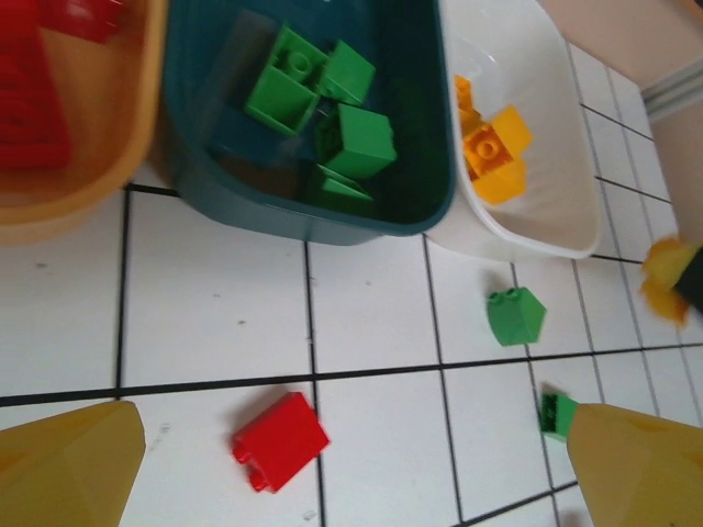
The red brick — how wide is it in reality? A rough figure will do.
around 0.04 metres
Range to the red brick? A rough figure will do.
around 0.21 metres
